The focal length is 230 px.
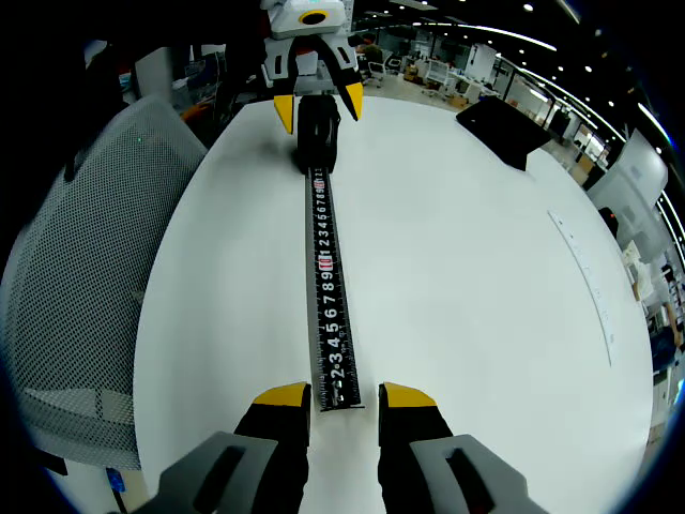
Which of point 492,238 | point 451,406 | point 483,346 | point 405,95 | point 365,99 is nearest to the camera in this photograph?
point 451,406

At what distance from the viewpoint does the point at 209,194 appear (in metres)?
0.23

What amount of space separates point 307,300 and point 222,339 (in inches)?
2.90

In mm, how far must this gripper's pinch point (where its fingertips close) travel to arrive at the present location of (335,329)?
35

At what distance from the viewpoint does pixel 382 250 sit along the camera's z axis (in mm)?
195

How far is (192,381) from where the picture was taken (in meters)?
0.13

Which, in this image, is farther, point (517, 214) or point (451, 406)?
point (517, 214)

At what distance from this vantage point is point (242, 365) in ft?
0.46

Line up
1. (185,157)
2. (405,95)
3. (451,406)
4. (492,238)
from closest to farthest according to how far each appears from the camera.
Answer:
(451,406) < (492,238) < (185,157) < (405,95)

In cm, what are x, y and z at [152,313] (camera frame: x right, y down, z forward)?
(-17.6, 3.8, 14.9)

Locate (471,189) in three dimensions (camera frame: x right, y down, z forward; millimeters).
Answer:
(167, -110, 253)

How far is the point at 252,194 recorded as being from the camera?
0.743 feet

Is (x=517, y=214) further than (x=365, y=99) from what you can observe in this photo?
No

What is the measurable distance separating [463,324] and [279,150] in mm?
307

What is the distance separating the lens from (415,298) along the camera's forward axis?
0.17 m

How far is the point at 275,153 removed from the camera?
273 millimetres

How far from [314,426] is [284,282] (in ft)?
0.36

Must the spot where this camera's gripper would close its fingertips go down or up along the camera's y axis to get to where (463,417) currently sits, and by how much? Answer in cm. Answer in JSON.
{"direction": "down", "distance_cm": 4.4}

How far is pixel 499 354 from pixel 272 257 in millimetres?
209

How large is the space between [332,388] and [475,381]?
0.11m

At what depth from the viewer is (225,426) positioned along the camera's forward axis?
0.374ft

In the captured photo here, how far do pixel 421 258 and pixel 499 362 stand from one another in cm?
11.5

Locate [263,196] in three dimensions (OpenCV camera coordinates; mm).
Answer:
(-88, -81, 225)

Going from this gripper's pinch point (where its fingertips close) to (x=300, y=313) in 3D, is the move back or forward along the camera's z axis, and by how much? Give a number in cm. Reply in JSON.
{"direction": "forward", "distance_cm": 3.7}

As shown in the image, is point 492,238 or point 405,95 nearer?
point 492,238

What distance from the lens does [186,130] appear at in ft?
0.84

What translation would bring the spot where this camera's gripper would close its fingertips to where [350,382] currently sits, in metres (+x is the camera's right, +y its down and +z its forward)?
(-0.001, 0.007, 0.004)
